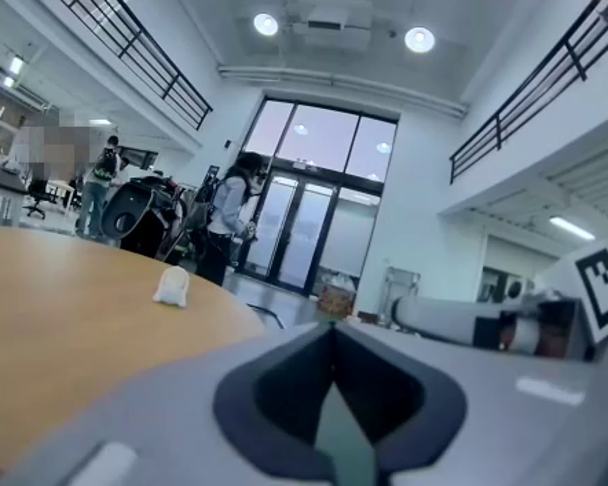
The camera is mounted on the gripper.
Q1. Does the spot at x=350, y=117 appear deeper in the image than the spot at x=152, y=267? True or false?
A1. true

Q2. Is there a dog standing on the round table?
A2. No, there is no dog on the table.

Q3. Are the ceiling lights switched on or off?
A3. The ceiling lights are switched on.

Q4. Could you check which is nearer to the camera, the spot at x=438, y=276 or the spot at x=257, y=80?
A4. the spot at x=438, y=276

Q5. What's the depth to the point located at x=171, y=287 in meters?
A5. about 0.47 metres

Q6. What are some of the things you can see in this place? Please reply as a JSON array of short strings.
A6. ["wooden table", "small white object", "people", "backpack", "glass doors", "black railings", "ceiling lights", "office chair"]

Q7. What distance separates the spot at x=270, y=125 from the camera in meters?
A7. about 4.12 metres

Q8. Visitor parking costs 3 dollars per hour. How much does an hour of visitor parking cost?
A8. An hour of visitor parking costs 3 dollars.

